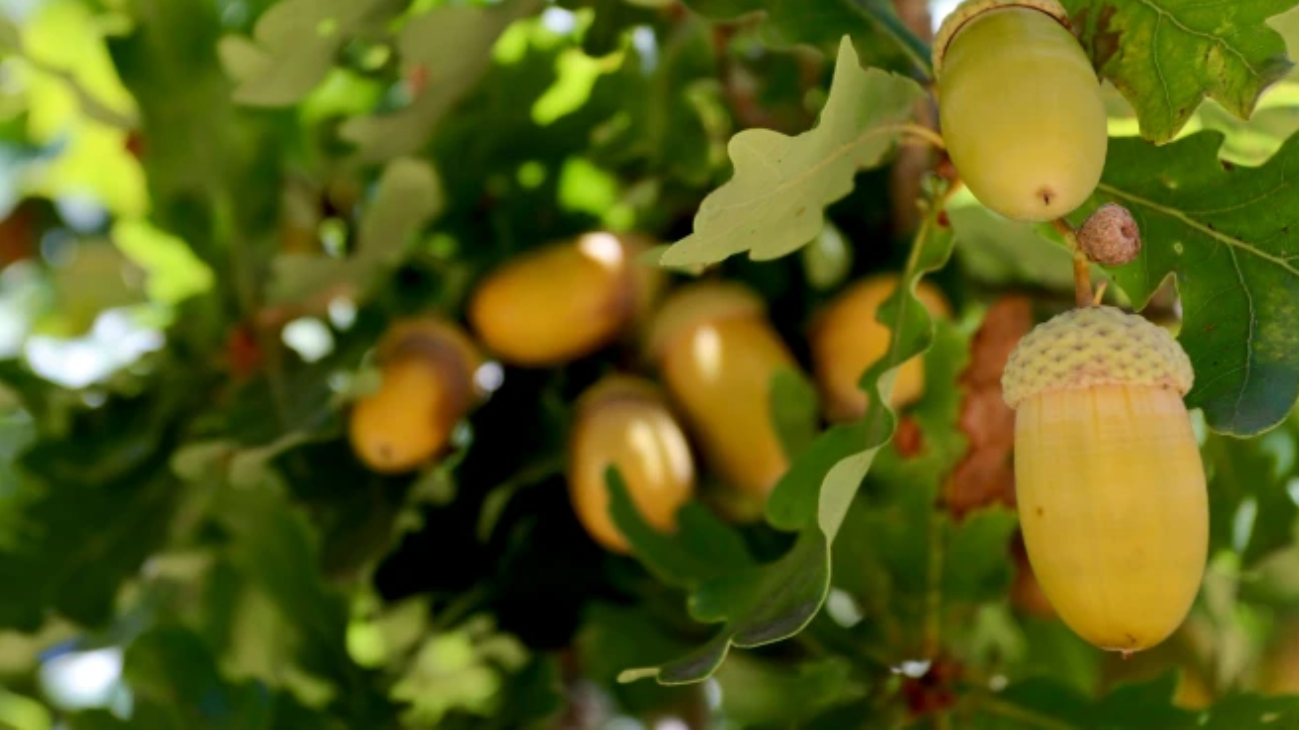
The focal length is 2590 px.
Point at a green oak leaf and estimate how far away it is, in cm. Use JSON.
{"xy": [797, 499], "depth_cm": 27.4}
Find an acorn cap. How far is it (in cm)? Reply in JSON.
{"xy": [1096, 355], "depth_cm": 24.1}
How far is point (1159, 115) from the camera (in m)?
0.25
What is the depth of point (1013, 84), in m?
0.24
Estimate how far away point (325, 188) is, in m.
0.39
